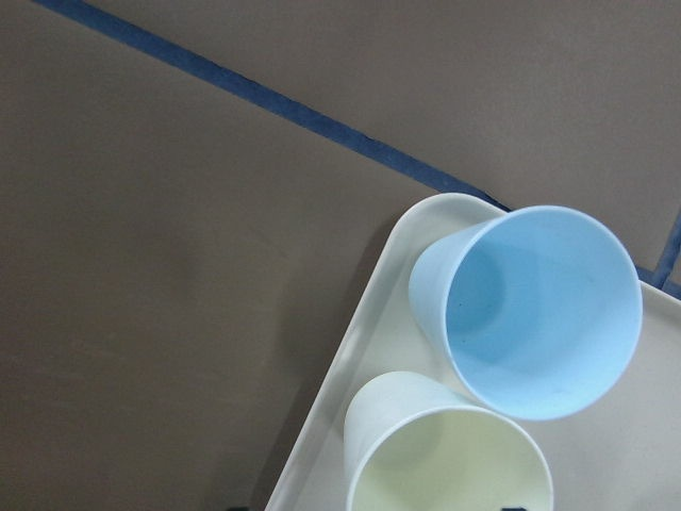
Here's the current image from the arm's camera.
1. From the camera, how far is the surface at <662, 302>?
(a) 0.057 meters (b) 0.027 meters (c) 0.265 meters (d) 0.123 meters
c
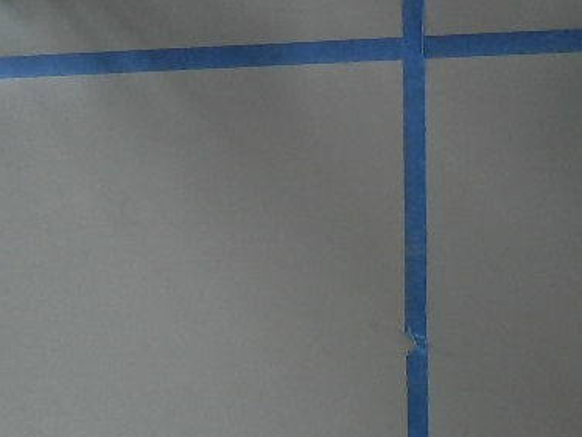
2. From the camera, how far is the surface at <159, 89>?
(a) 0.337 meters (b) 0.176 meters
a
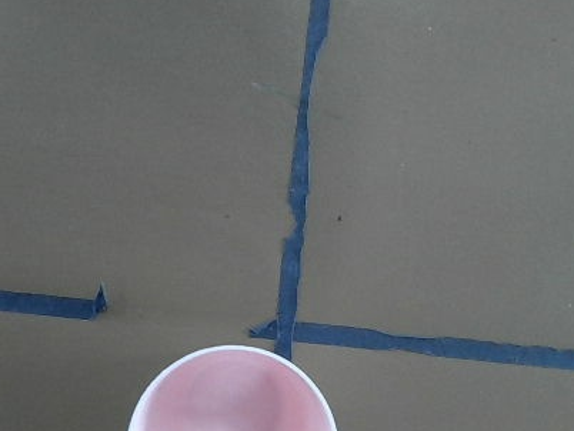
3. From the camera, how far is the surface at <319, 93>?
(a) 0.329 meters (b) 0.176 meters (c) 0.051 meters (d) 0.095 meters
a
